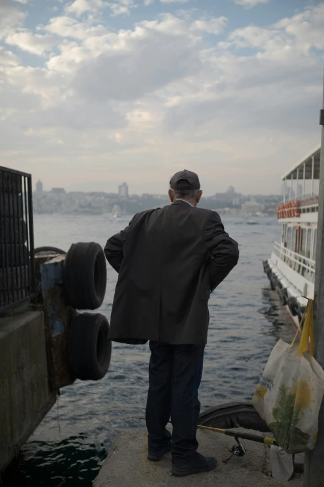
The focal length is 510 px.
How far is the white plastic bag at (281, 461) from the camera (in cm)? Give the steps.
Endpoints: (278, 446), (281, 481)
Real size: about 21.0 cm
Size in pixels = sqrt((281 - 278)^2 + (481 - 446)^2) = 35 px
Depth = focal length * real size / size in pixels = 510 * 21.0 / 35 = 306.0 cm
